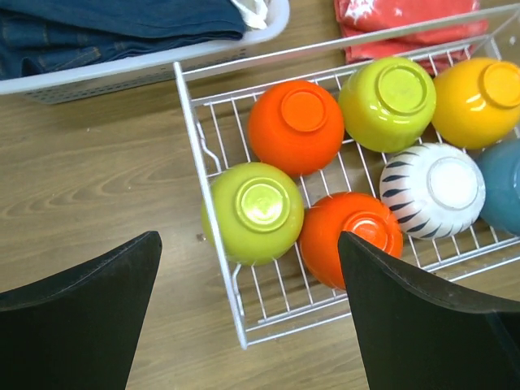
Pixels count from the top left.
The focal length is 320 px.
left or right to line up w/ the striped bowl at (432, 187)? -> right
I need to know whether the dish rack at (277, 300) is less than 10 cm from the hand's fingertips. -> no
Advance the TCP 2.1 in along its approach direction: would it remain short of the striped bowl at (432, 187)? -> yes
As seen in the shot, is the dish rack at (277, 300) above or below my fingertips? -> below
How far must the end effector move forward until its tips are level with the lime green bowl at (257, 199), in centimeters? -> 10.8 cm
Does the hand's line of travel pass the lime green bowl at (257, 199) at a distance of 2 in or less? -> no
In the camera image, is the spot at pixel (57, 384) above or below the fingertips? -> below
